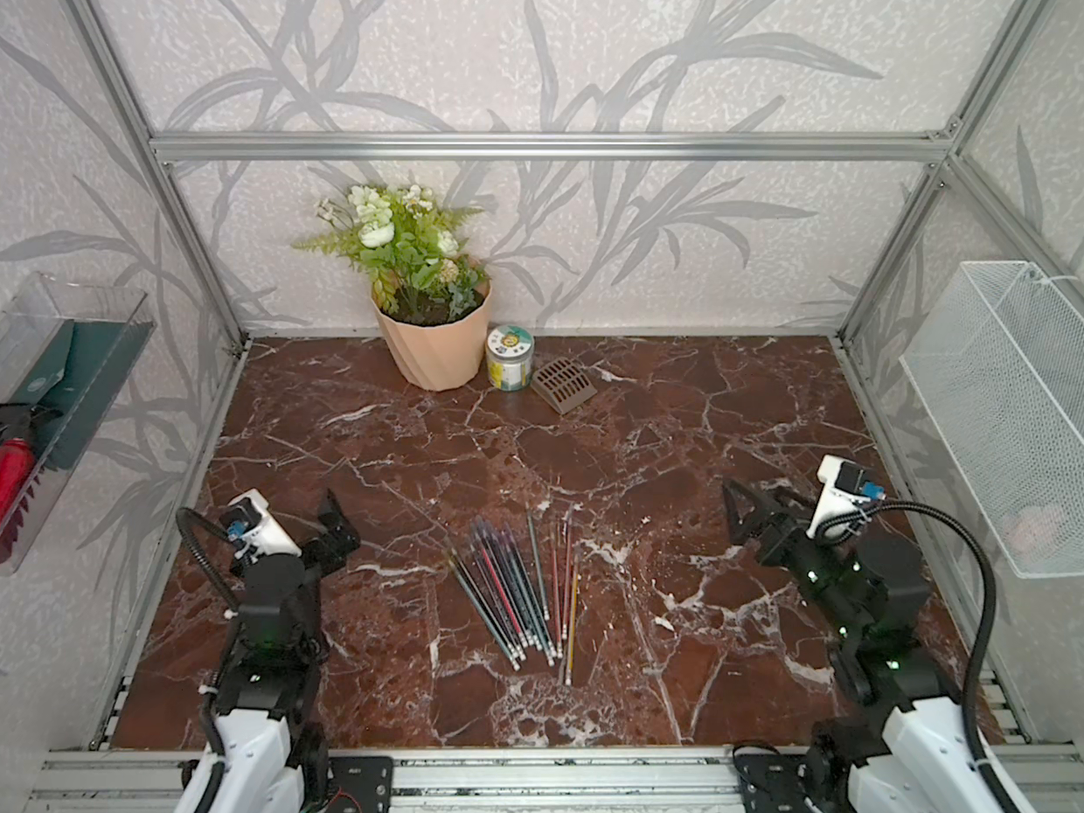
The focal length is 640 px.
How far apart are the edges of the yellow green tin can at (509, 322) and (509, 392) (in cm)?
12.4
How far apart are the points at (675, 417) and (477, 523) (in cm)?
39.2
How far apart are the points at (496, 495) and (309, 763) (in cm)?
45.6
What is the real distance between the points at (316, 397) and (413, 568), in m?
0.383
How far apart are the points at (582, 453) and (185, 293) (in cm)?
73.3
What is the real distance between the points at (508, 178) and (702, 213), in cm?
33.1
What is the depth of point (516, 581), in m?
0.914
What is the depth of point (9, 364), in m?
0.727
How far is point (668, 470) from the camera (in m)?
1.044
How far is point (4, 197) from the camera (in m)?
0.722
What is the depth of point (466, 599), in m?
0.902
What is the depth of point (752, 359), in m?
1.200
